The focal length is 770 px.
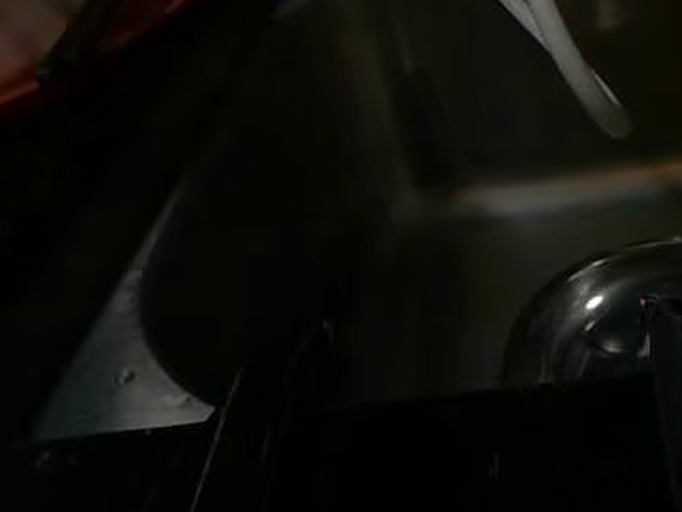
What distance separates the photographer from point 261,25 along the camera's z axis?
0.400 metres

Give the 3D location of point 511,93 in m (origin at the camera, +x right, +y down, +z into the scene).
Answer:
(0.100, -0.097, 0.443)

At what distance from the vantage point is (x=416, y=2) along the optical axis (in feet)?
1.403

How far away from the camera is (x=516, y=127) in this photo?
0.453 metres

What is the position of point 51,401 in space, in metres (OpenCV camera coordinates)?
(-0.071, 0.035, 0.200)

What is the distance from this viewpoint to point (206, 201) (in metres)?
0.294

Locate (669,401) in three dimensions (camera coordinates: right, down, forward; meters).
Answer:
(0.043, 0.019, 0.098)

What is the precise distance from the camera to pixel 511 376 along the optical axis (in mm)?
329

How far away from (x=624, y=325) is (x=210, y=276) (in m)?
0.182

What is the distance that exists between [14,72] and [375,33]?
205 millimetres

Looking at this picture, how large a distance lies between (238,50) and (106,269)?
0.544ft

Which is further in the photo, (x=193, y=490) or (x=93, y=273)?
(x=93, y=273)

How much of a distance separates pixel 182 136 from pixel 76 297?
9.5cm

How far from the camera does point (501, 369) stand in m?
0.334

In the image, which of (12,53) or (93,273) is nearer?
(93,273)

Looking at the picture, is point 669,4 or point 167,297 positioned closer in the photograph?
point 167,297

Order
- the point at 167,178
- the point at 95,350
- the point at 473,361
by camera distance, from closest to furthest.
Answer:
1. the point at 95,350
2. the point at 167,178
3. the point at 473,361

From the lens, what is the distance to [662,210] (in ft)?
1.414

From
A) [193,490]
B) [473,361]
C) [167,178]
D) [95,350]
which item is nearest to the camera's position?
[193,490]

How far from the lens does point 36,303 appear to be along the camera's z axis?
0.700ft

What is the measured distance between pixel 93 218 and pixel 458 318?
0.746 ft

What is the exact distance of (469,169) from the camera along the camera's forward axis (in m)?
0.472

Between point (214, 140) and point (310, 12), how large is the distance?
0.145m
